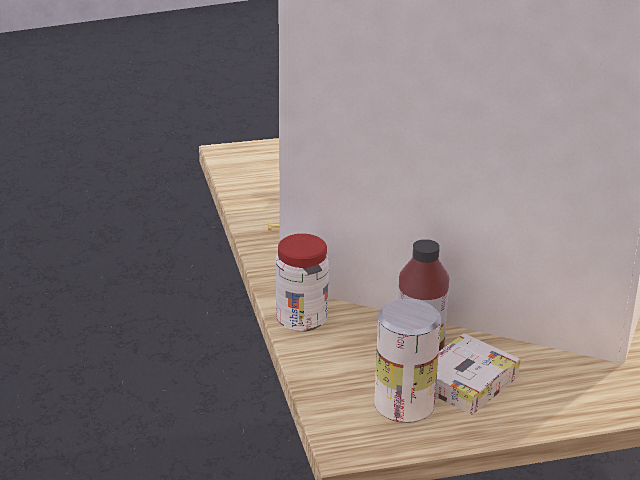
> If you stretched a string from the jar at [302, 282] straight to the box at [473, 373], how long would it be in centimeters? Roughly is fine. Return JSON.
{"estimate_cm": 22}
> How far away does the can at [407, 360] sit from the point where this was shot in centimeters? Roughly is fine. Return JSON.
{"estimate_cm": 132}
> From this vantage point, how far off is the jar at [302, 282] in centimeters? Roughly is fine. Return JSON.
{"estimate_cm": 147}
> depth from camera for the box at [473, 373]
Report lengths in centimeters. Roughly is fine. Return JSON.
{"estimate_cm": 140}
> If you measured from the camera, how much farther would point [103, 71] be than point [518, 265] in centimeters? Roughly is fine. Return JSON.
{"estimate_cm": 249}
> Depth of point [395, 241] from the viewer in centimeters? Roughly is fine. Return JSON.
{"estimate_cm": 150}
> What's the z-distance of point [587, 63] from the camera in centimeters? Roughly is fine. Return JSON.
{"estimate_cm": 131}
